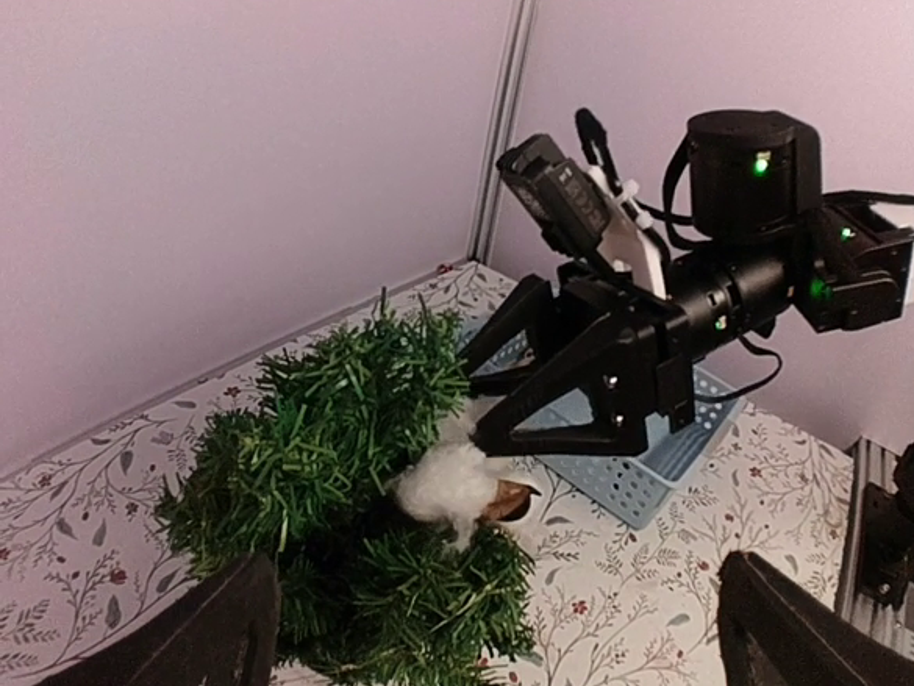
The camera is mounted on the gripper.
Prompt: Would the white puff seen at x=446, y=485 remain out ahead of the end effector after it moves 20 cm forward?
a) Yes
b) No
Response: b

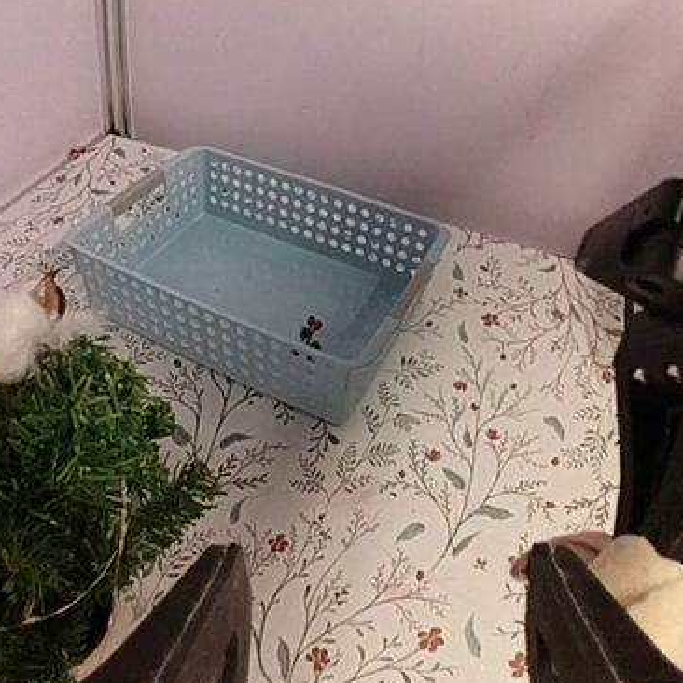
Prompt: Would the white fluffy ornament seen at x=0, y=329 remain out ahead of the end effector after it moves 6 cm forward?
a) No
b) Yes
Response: b

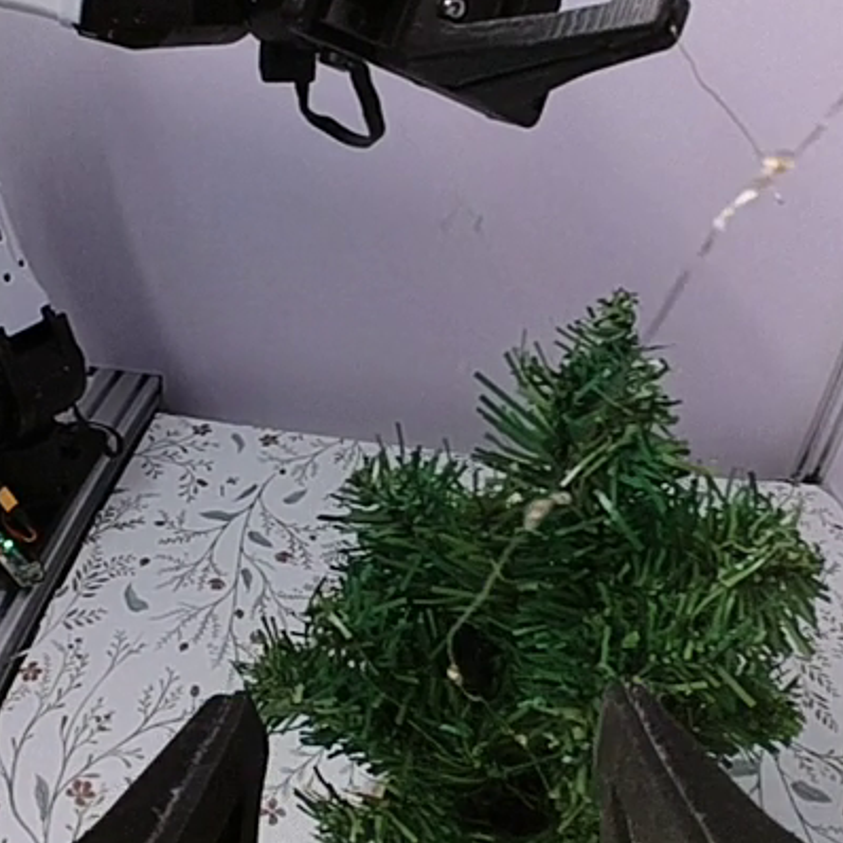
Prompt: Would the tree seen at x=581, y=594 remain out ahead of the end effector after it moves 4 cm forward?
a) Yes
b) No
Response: a

